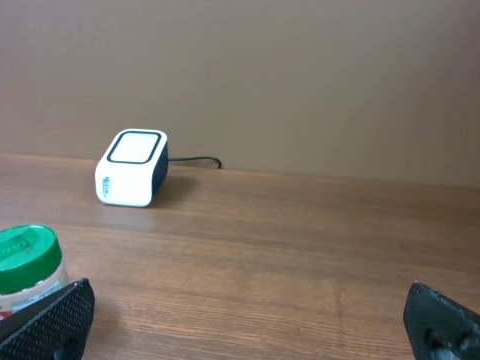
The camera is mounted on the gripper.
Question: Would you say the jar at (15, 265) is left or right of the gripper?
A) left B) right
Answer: A

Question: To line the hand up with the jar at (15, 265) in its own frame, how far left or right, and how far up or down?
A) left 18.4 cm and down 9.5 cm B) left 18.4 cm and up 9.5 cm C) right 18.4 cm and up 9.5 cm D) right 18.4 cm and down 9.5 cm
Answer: A

